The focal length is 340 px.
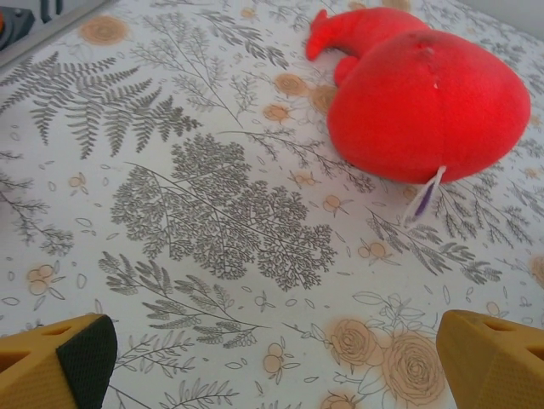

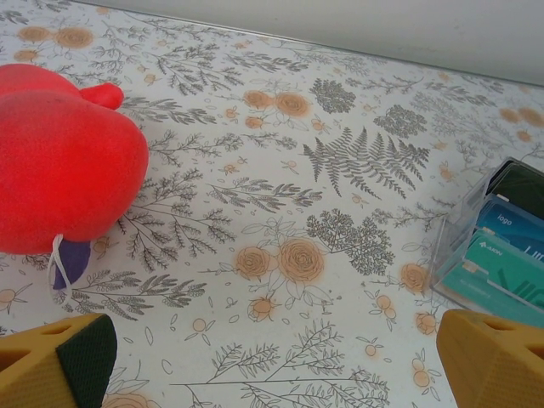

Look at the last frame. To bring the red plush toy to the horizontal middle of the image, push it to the right.
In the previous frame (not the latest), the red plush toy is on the right.
